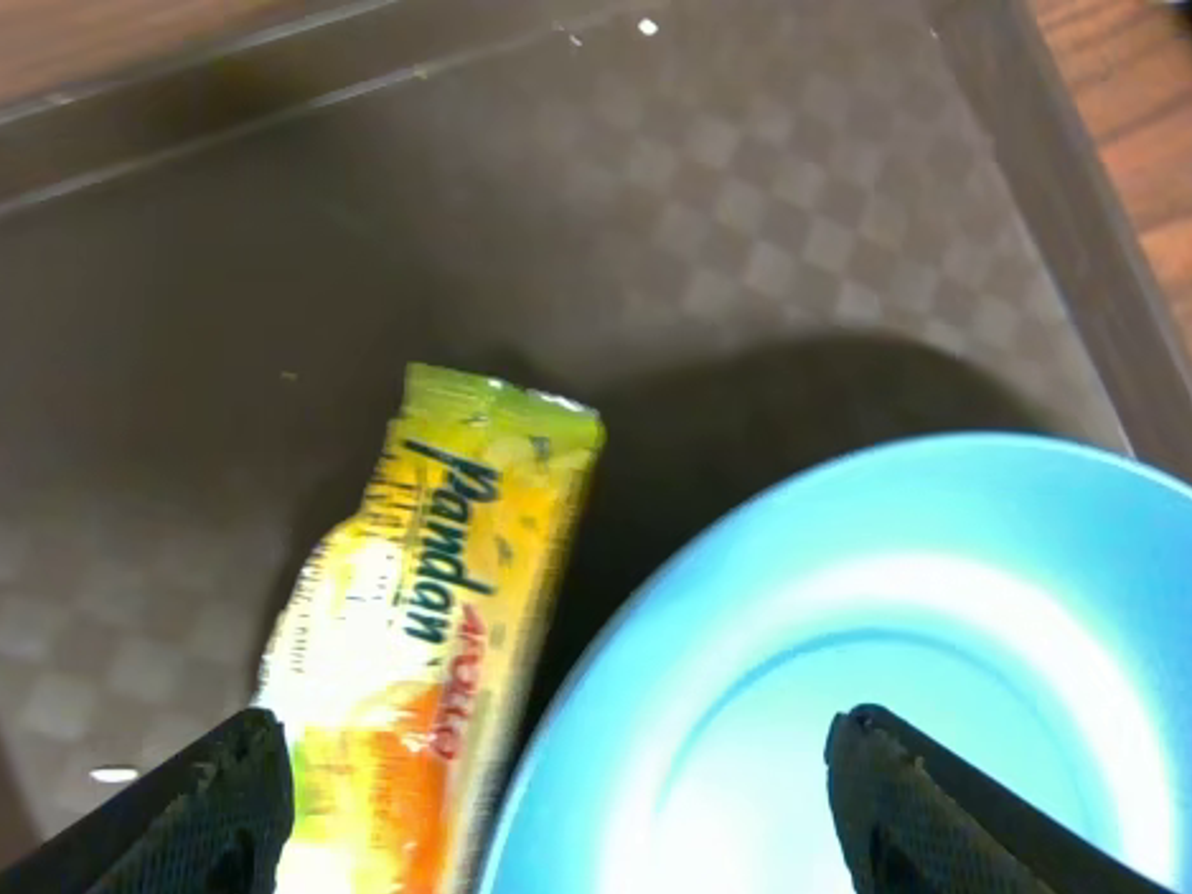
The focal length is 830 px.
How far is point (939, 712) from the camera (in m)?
0.201
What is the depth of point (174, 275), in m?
0.184
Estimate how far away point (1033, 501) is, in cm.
17.9
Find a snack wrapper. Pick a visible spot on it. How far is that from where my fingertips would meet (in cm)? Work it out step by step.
Where the fingertips would meet: at (545, 751), depth ≈ 9.5 cm
Snack wrapper: at (400, 659), depth ≈ 16.7 cm
Forward = object depth - fingertip depth = 16.7 - 9.5 = 7.2 cm
Right of the fingertips ≈ -3.0 cm
Down from the fingertips ≈ 0.7 cm
Total distance = √(forward² + right² + down²) = √(7.2² + (-3.0)² + 0.7²) = 7.8 cm
